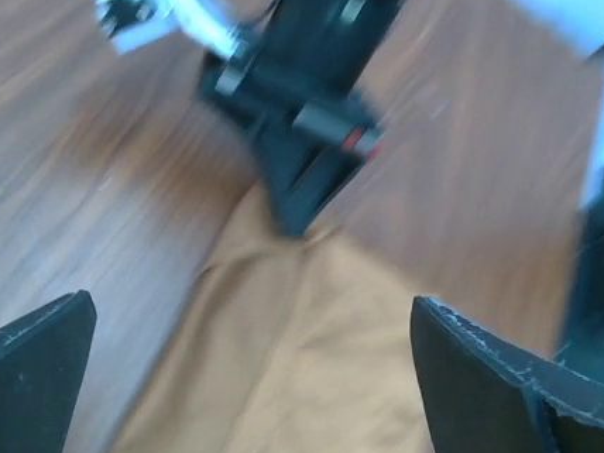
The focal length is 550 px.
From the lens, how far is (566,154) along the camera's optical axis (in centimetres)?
53.7

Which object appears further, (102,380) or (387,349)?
(387,349)

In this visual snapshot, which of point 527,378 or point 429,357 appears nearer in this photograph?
point 527,378

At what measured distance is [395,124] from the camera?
0.45 metres

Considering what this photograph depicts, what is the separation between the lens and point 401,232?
40.9 cm

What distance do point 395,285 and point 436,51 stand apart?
0.24 metres

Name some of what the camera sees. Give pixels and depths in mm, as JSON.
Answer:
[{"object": "napkin", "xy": [285, 411], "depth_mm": 322}]

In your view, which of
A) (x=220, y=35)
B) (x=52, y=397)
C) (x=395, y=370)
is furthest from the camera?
(x=395, y=370)

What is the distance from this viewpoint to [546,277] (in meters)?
0.46

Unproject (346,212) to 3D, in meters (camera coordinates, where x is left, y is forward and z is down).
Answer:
(-0.031, 0.394, -0.010)

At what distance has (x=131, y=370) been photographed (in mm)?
292

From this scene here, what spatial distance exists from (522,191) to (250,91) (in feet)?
1.01

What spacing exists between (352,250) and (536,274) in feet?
0.57

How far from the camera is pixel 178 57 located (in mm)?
379

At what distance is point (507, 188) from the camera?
480 millimetres

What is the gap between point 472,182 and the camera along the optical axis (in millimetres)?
463

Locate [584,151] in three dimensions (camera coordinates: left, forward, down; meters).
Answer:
(-0.280, 0.551, -0.074)

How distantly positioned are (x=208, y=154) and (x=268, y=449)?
7.29 inches
